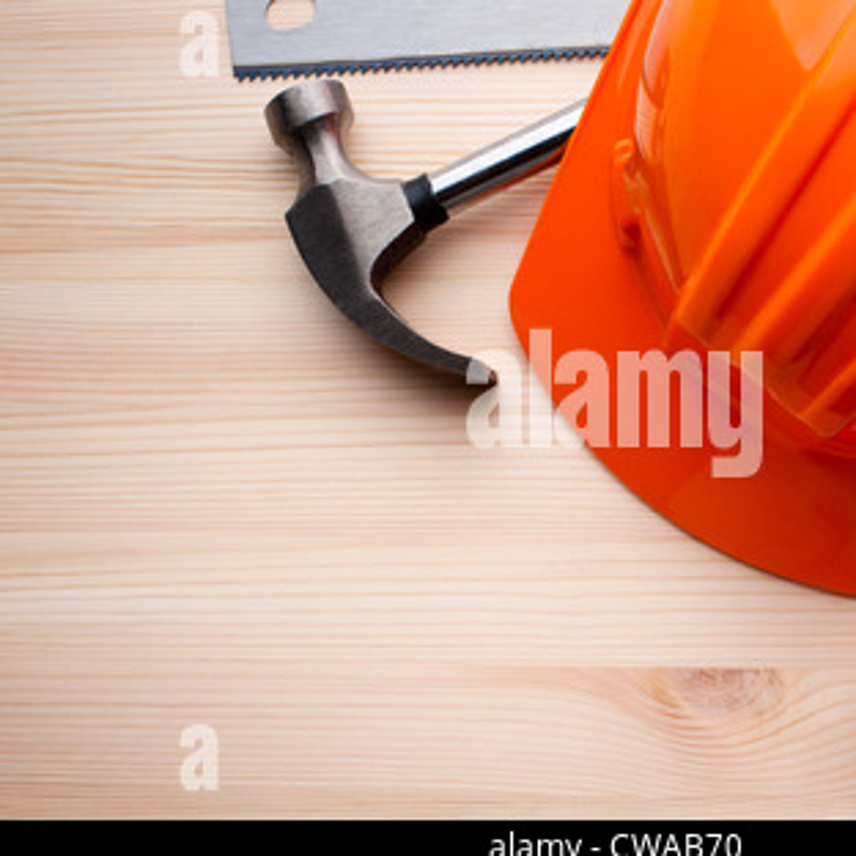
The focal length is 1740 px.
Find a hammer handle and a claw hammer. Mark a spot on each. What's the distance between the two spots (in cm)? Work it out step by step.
Hammer handle: pixel (506, 163), depth ~ 64.7 cm
Claw hammer: pixel (390, 209), depth ~ 64.5 cm
Difference across the image ~ 4.6 cm
Depth difference = 64.7 - 64.5 = 0.2 cm
Straight-line distance = sqrt(difference across the image**2 + depth difference**2) = sqrt(4.6**2 + 0.2**2) = 4.6 cm
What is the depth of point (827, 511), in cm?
63.4
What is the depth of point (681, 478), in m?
0.65
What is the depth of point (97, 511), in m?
0.67
